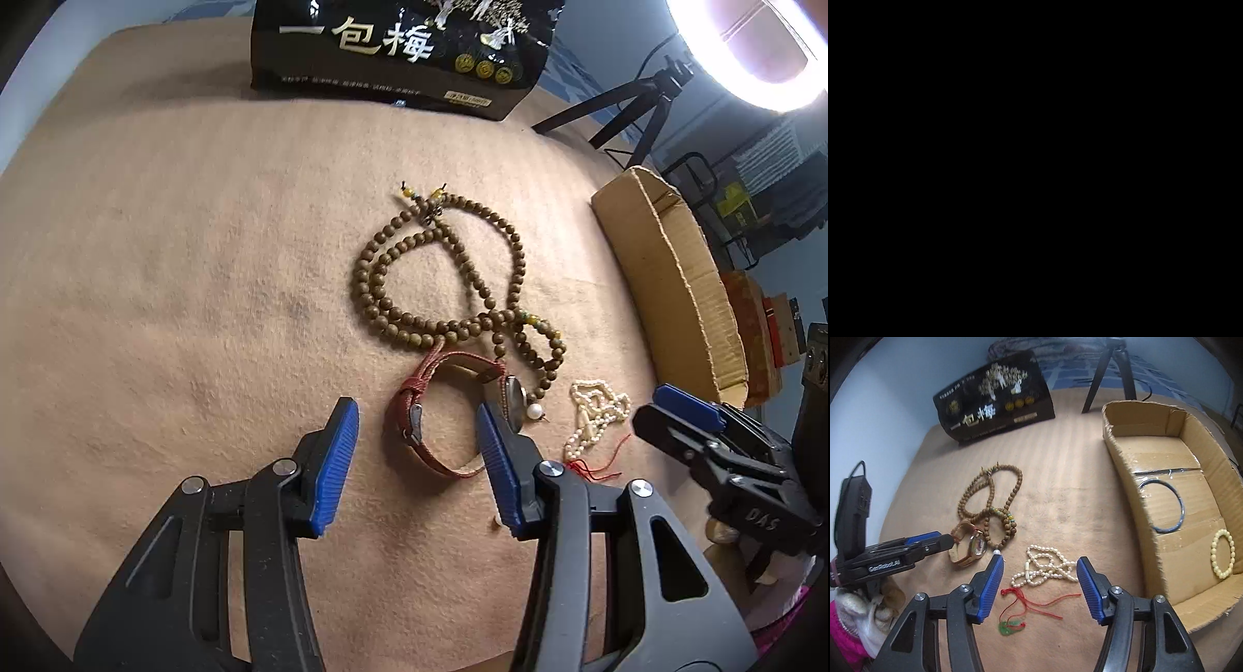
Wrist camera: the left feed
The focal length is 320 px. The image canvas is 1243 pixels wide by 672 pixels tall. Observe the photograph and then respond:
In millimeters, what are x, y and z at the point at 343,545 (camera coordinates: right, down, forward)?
(-32, 98, 115)

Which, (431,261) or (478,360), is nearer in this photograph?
(478,360)

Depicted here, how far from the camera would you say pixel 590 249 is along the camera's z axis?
9.39 inches

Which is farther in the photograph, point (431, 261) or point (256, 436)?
point (431, 261)

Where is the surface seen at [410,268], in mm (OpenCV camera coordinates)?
(-2, -31, 169)

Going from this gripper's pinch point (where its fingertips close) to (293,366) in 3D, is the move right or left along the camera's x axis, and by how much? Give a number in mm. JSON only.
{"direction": "left", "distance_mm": 53}

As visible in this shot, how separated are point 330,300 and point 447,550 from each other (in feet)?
0.45

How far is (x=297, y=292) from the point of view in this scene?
0.470 feet

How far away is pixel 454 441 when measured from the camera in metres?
0.15

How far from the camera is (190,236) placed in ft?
0.42

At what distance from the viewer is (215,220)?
0.14 meters

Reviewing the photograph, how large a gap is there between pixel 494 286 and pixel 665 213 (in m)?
0.33

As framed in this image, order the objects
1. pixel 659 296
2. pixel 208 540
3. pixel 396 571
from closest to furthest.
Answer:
1. pixel 208 540
2. pixel 396 571
3. pixel 659 296

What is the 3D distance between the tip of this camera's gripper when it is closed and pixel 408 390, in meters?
0.008

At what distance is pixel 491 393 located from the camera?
0.499ft

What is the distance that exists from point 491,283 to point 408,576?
16.7 centimetres

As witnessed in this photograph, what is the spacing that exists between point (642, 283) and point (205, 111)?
37.4cm

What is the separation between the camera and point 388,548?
121 millimetres

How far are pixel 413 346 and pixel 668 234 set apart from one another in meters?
0.39

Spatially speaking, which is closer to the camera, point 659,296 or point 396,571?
point 396,571

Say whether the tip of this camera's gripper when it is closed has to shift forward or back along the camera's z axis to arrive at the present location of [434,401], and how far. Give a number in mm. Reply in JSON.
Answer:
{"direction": "forward", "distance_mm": 20}

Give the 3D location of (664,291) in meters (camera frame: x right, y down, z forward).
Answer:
(0.205, -0.029, 0.202)

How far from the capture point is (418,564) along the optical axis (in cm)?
12.2

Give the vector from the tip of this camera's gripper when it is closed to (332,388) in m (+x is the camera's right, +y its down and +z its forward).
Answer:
(-0.037, -0.007, 0.005)

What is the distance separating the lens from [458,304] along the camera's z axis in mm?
172

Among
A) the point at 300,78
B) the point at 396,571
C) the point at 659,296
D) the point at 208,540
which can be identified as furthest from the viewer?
the point at 659,296

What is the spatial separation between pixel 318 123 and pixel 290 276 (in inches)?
4.74
